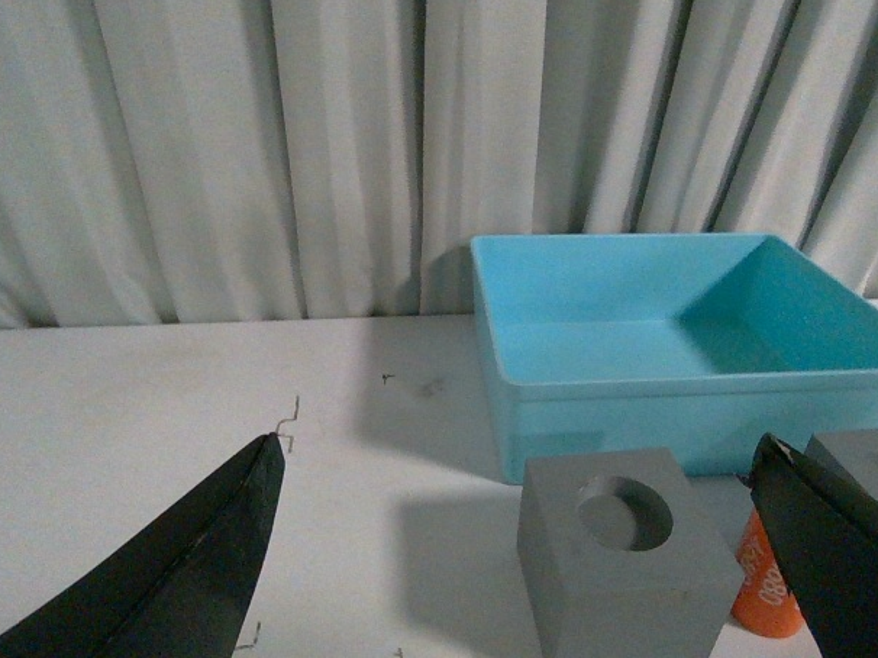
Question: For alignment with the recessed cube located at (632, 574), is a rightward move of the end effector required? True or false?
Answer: true

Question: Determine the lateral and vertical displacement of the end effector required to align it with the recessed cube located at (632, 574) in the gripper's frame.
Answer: 7.8cm right / 17.6cm down

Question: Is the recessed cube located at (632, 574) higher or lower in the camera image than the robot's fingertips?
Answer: lower

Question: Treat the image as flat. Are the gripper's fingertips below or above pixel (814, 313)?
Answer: below

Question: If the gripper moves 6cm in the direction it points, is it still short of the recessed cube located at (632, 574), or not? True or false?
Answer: true

